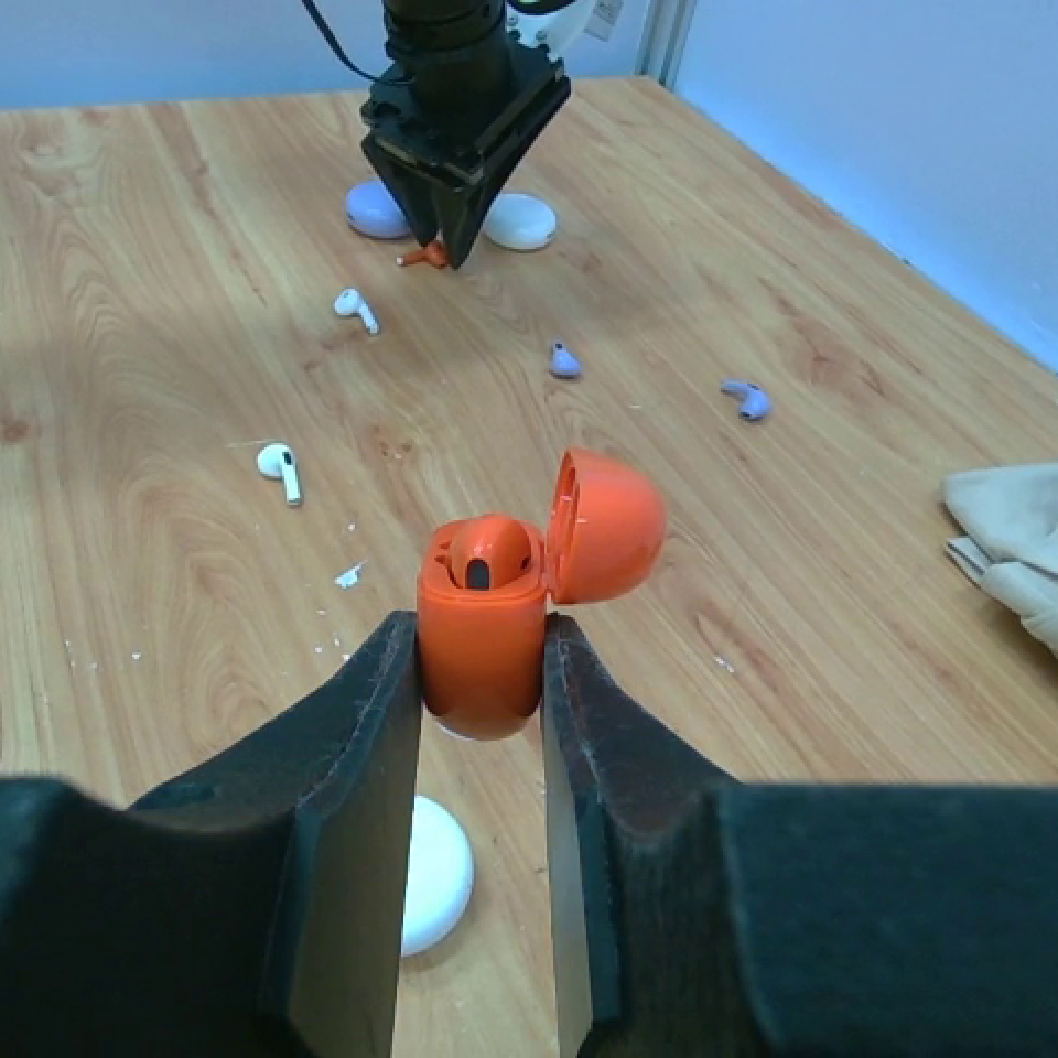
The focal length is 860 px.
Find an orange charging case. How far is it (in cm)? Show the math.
Position in the image: (490, 574)
Edge pixels: (425, 695), (619, 460)
Size in pixels = √((619 - 425)² + (695 - 460)²) = 305 px
True size ≈ 4.8 cm
Distance = focal length × true size / size in pixels = 860 × 4.8 / 305 = 13.5 cm
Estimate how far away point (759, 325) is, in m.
0.542
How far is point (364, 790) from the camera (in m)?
0.083
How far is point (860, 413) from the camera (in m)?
0.493
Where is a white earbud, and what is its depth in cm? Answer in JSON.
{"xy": [274, 461], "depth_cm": 38.6}
